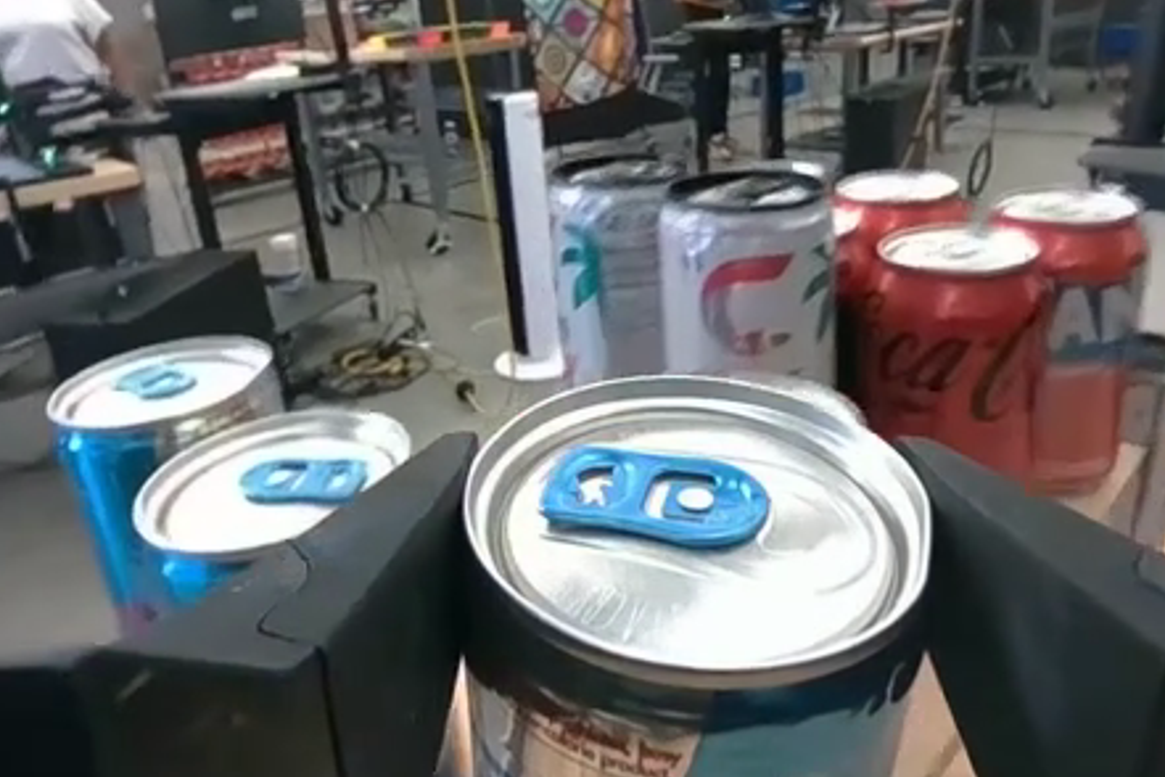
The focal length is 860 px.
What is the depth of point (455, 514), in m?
0.090
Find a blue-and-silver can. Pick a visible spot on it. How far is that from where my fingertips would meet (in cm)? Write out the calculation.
Where the fingertips would meet: pixel (689, 475), depth ≈ 11.0 cm
Blue-and-silver can: pixel (698, 535), depth ≈ 8.6 cm
Forward = object depth - fingertip depth = 8.6 - 11.0 = -2.4 cm
Right of the fingertips ≈ -0.1 cm
Down from the fingertips ≈ 0.2 cm
Distance = √(forward² + right² + down²) = √((-2.4)² + (-0.1)² + 0.2²) = 2.4 cm
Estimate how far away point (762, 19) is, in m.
3.989
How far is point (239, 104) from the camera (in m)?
3.076
